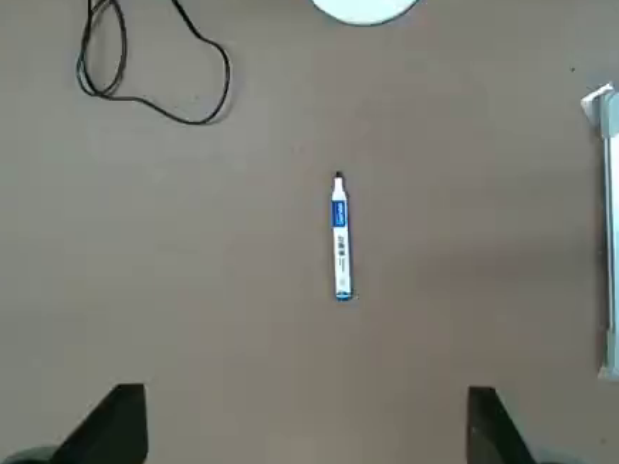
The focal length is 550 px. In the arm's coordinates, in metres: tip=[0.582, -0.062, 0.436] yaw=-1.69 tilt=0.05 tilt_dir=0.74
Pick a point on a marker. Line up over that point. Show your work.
Marker: pixel (338, 200)
Where the gripper would land: (352, 225)
Offset right in the image ≈ -0.015 m
Offset up in the image ≈ 0.026 m
Image right, in the arm's axes = (cos(yaw), sin(yaw)) = (cos(-1.69), sin(-1.69)) = (-0.119, -0.993)
Image up, in the arm's axes = (-sin(yaw), cos(yaw)) = (0.993, -0.119)
Move = offset right × image right + offset up × image up = -0.015 × (-0.119, -0.993) + 0.026 × (0.993, -0.119) = (0.028, 0.012) m
Goal = tip + move = (0.582, -0.062) + (0.028, 0.012) = (0.610, -0.050) m
Length of the move = √(0.028² + 0.012²) = 0.030 m
Lined up to begin with (within 0.02 m)? 0.030 ≥ 0.02, so no
